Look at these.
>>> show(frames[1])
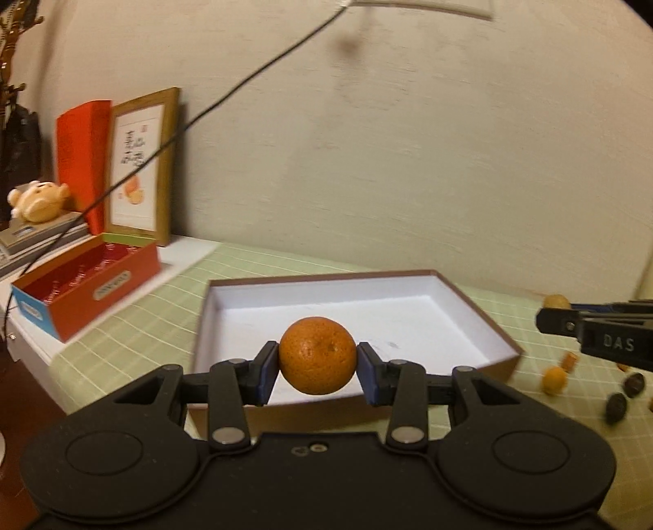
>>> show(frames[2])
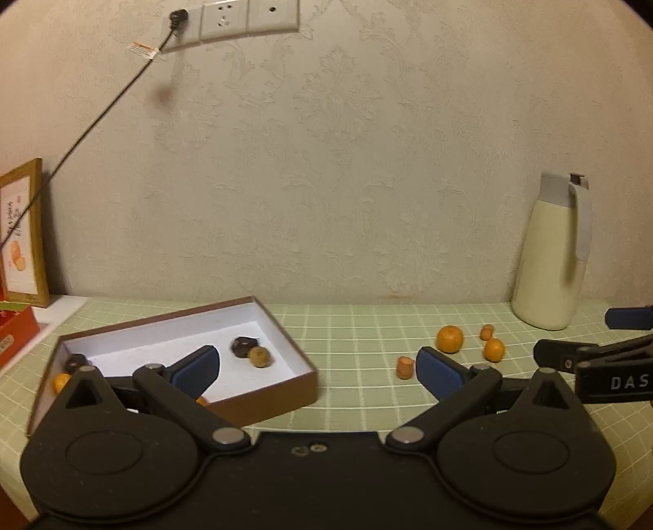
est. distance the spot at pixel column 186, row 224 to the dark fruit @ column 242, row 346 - 11 inches.
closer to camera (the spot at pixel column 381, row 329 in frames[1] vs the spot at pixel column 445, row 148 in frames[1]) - The spot at pixel column 381, row 329 in frames[1].
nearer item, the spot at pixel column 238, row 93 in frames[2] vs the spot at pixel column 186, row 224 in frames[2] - The spot at pixel column 238, row 93 in frames[2].
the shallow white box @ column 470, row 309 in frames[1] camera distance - 14 inches.
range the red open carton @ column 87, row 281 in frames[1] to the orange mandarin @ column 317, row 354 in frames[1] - 15 inches.
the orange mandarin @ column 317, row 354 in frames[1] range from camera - 5 inches.
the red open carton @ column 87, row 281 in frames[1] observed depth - 13 inches.
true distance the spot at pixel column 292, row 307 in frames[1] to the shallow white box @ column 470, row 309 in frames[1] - 10 inches.
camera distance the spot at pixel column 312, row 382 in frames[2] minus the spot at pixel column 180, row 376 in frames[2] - 8 inches.
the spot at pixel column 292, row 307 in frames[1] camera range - 16 inches.
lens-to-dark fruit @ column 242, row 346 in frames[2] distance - 15 inches.
